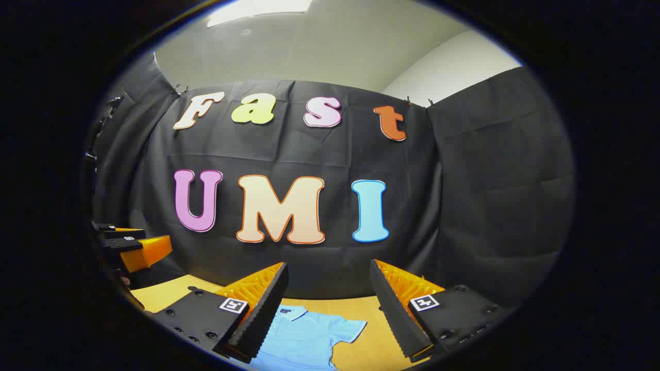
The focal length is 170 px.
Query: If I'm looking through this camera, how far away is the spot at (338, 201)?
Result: 69.4 cm.
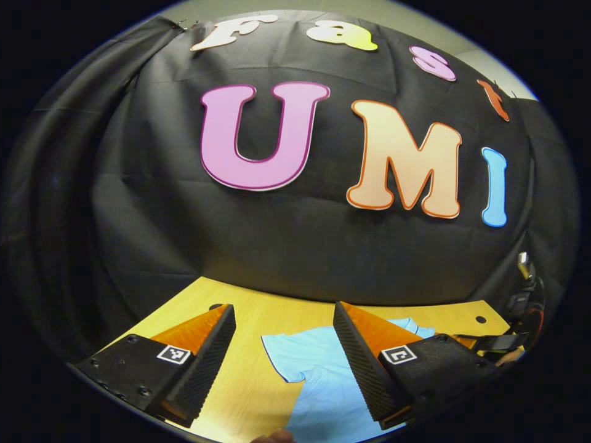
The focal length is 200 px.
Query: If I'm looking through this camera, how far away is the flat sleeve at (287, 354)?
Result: 29.9 cm.
